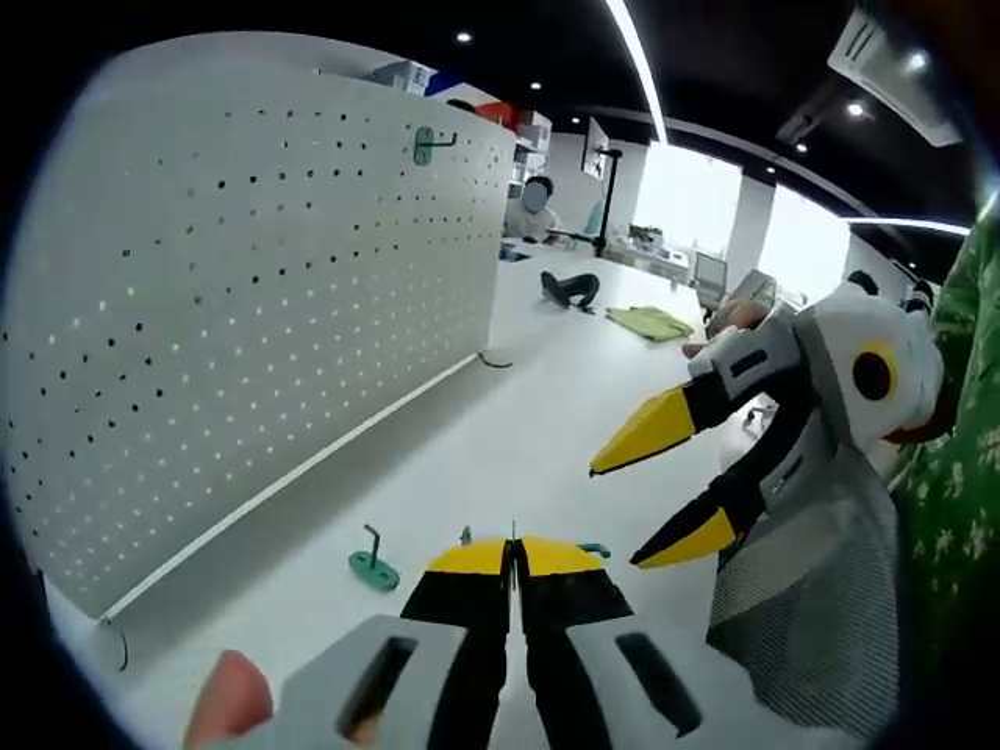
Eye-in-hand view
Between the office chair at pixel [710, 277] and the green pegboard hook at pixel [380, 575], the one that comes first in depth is the green pegboard hook.
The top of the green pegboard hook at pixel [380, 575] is 1.7 cm above the table.
